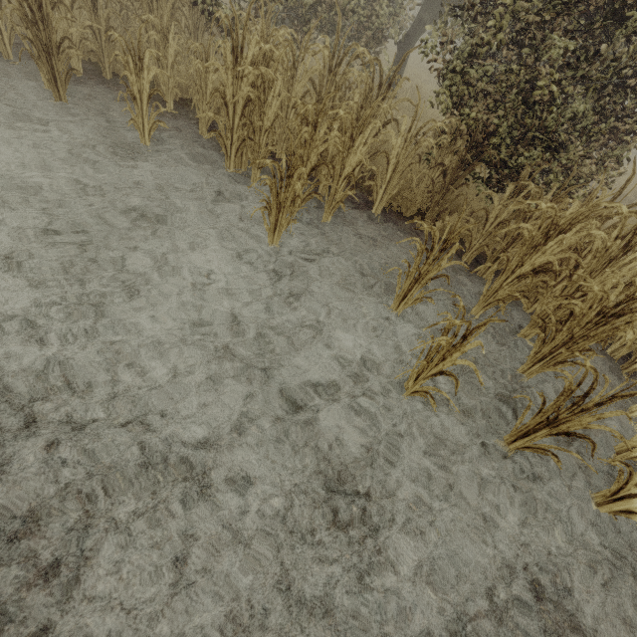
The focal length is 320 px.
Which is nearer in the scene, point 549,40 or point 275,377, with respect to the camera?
point 275,377

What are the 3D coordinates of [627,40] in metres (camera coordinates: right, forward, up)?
(3.79, 3.91, 3.41)

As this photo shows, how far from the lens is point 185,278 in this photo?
3248 mm

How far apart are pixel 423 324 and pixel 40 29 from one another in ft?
20.1

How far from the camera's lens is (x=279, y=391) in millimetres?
2730

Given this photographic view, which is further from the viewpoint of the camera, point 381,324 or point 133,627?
point 381,324

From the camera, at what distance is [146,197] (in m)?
3.89

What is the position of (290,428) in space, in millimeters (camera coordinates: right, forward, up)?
(-227, 2547, -879)

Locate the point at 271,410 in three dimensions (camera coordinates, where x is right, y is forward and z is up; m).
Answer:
(-0.39, 2.60, -0.75)

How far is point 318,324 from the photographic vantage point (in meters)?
3.36

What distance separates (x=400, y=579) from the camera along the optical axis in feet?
6.89

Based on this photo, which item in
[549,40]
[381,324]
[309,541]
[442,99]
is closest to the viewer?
[309,541]

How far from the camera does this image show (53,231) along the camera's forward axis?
10.3 ft

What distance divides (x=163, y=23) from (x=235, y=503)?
7104 millimetres

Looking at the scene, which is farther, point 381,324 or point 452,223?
point 452,223

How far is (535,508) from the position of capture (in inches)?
106

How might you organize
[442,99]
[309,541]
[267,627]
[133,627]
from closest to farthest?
1. [133,627]
2. [267,627]
3. [309,541]
4. [442,99]

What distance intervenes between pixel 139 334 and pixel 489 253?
465 cm

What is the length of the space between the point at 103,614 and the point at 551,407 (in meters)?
3.23

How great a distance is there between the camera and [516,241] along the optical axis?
4465 millimetres

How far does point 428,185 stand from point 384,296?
8.80 ft

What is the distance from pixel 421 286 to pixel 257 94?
10.2 feet

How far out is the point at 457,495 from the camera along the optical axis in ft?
8.47
